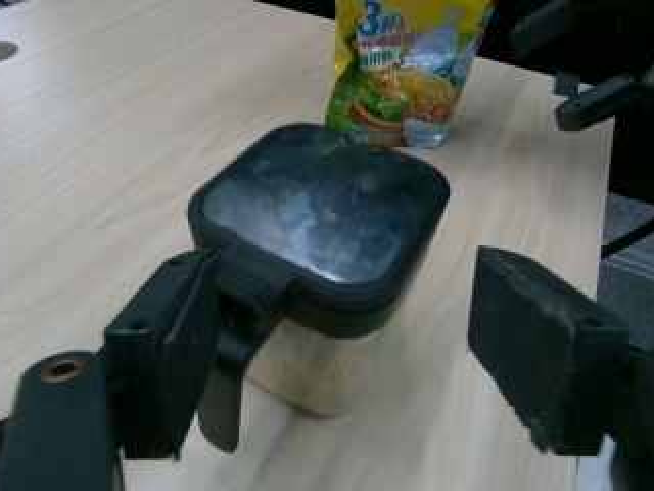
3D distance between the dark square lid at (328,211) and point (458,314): 11.9 centimetres
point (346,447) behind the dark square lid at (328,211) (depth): 3.6 centimetres
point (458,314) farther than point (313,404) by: 5.1 centimetres
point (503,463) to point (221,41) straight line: 41.9 centimetres
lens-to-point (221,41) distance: 43.1 centimetres
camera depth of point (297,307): 13.1 centimetres
